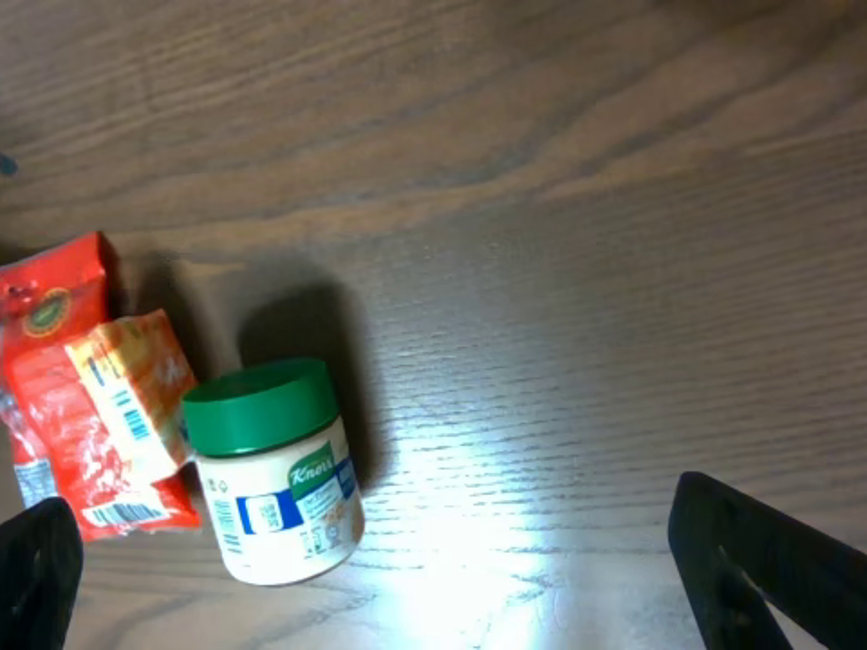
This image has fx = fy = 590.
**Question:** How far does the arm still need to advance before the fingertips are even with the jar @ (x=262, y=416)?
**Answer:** about 12.3 cm

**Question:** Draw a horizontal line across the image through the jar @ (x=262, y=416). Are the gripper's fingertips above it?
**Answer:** no

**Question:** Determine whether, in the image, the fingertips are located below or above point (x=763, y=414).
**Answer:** below

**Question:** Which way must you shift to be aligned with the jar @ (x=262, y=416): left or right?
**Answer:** left

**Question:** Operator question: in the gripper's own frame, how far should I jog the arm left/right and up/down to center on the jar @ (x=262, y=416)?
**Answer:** left: 3.9 cm, then down: 5.8 cm

